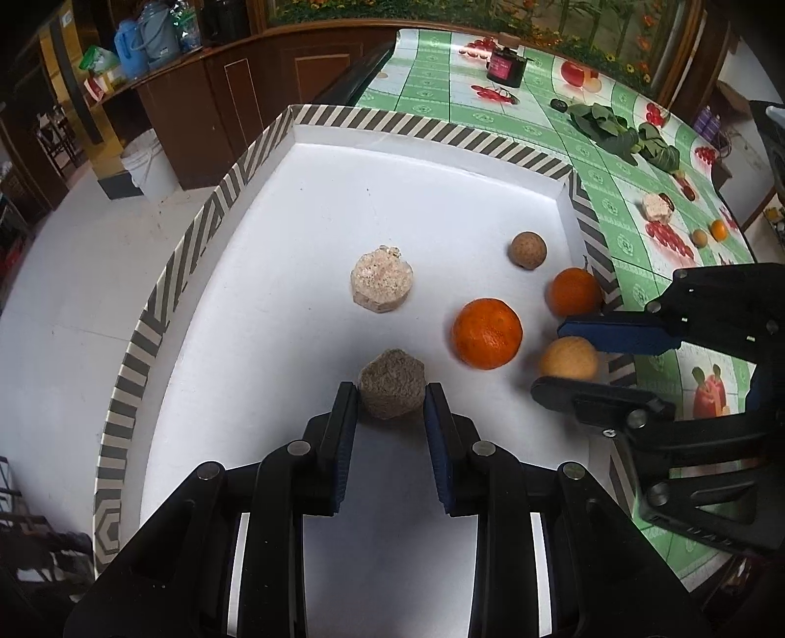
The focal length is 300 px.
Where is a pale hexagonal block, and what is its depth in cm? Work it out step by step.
Pixel: (381, 286)
Opposite edges: (352, 295), (410, 266)
Apparent size = √((410 − 352)² + (295 − 266)²) = 65 px
Real size ≈ 3.1 cm
Distance from the camera = focal length × real size ÷ apparent size = 300 × 3.1 ÷ 65 = 14.3 cm
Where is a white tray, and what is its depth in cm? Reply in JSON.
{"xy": [344, 187], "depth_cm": 18.7}
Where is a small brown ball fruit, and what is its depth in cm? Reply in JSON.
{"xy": [528, 251], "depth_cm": 15.8}
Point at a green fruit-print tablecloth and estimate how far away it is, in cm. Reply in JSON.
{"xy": [491, 113], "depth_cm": 27.9}
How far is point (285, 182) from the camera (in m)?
0.18
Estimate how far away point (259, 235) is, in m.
0.16
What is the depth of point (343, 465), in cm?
8.2
